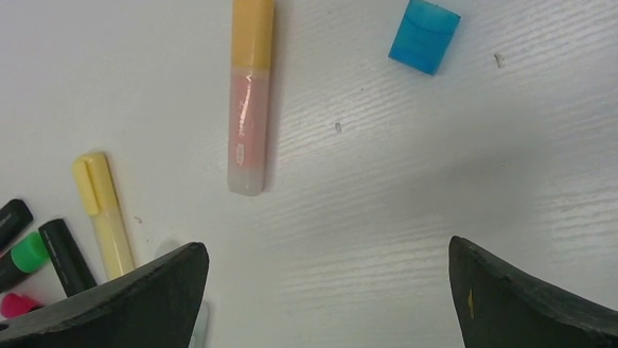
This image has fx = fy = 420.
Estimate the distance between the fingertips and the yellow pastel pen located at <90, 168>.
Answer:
23.7 centimetres.
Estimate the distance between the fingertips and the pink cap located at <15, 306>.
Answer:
37.4 centimetres.
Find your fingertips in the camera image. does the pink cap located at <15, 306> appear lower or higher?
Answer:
Lower.
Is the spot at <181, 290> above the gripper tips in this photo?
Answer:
No.
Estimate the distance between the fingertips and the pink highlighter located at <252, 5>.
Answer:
15.0 centimetres.
